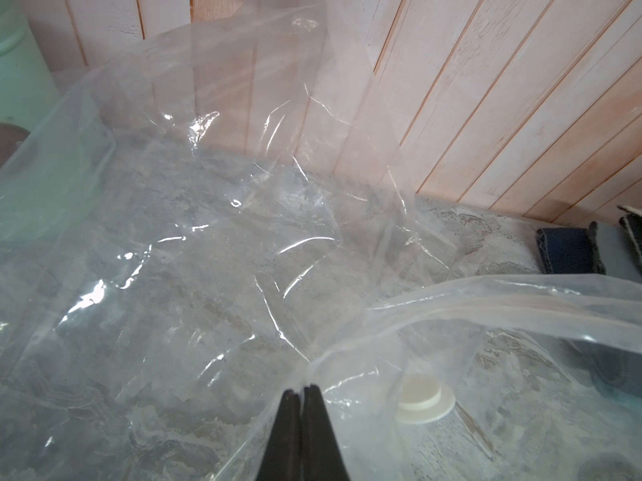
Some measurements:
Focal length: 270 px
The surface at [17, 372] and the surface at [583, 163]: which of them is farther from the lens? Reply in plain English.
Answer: That would be the surface at [583, 163].
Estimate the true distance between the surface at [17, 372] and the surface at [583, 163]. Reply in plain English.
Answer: Somewhere around 66 cm.
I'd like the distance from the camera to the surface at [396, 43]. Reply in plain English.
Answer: 30 cm, roughly.
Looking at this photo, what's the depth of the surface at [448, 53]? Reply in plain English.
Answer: Somewhere near 31 cm.
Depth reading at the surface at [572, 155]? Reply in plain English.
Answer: The depth is 41 cm.
